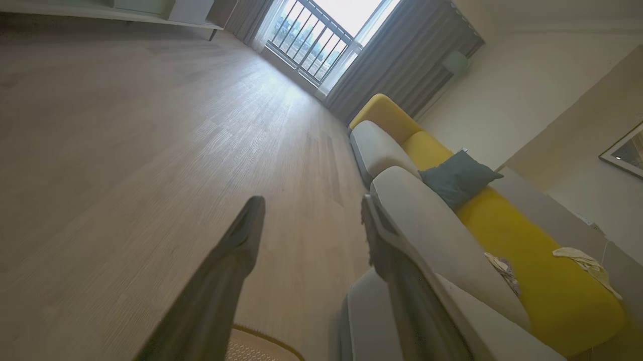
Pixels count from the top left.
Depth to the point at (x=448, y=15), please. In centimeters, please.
Approximately 302 cm.

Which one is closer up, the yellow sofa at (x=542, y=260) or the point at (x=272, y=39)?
The yellow sofa at (x=542, y=260).

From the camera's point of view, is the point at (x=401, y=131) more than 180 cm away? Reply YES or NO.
YES.

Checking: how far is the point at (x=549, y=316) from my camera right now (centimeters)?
Approximately 103 cm.

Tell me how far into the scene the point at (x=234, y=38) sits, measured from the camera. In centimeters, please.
Approximately 298 cm.

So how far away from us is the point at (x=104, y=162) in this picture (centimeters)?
Approximately 69 cm.

